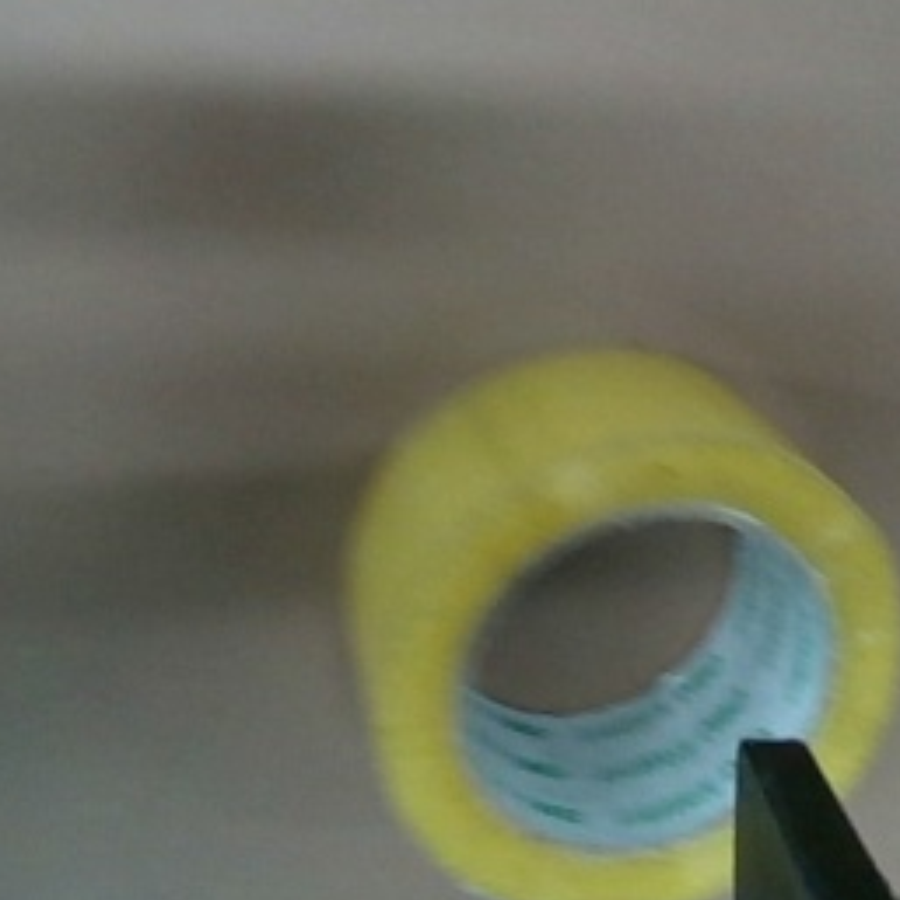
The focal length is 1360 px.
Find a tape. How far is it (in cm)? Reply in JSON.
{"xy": [572, 817], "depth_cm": 29.0}
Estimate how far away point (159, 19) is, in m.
0.263
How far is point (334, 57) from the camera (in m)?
0.271
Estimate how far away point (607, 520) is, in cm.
25.2
